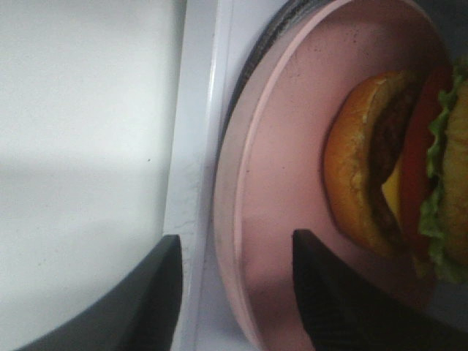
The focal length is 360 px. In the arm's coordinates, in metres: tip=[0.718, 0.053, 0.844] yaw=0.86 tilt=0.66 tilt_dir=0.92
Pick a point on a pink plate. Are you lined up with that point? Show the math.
Pink plate: pixel (268, 189)
Going straight down, the gripper lands at: (222, 248)
Offset right in the image ≈ 0.052 m
Offset up in the image ≈ -0.002 m
Image right, in the arm's axes = (cos(yaw), sin(yaw)) = (cos(0.86), sin(0.86)) = (0.652, 0.758)
Image up, in the arm's axes = (-sin(yaw), cos(yaw)) = (-0.758, 0.652)
Move = offset right * image right + offset up * image up = 0.052 * (0.652, 0.758) + (-0.002) * (-0.758, 0.652) = (0.035, 0.038) m
Goal = tip + move = (0.718, 0.053) + (0.035, 0.038) = (0.753, 0.091) m
Distance to move = sqrt(0.035^2 + 0.038^2) = 0.052 m
Lined up (within 0.02 m)? 0.052 >= 0.02, so no
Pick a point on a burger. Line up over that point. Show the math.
Burger: pixel (395, 153)
Going straight down, the gripper lands at: (222, 248)
Offset right in the image ≈ 0.092 m
Offset up in the image ≈ 0.019 m
Image right, in the arm's axes = (cos(yaw), sin(yaw)) = (cos(0.86), sin(0.86)) = (0.652, 0.758)
Image up, in the arm's axes = (-sin(yaw), cos(yaw)) = (-0.758, 0.652)
Move = offset right * image right + offset up * image up = 0.092 * (0.652, 0.758) + 0.019 * (-0.758, 0.652) = (0.046, 0.082) m
Goal = tip + move = (0.718, 0.053) + (0.046, 0.082) = (0.764, 0.135) m
Distance to move = sqrt(0.046^2 + 0.082^2) = 0.094 m
Lined up before moving (within 0.02 m)? 0.094 >= 0.02, so no
